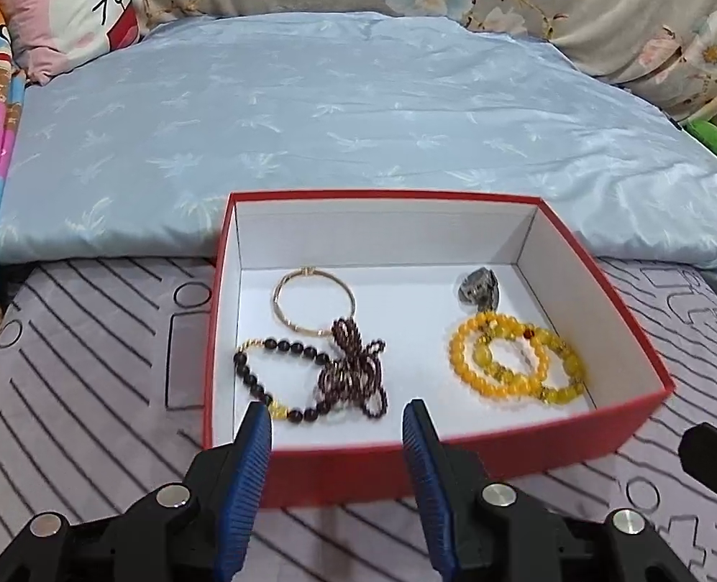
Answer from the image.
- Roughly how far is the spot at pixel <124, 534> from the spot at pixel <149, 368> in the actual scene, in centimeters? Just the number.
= 19.8
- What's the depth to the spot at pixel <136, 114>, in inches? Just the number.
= 17.0
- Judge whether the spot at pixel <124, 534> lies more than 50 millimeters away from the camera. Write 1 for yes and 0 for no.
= 1
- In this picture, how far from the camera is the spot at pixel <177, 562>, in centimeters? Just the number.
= 6.0
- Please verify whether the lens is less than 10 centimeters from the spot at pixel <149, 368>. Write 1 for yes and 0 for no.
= 0
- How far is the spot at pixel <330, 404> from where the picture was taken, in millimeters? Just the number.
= 235
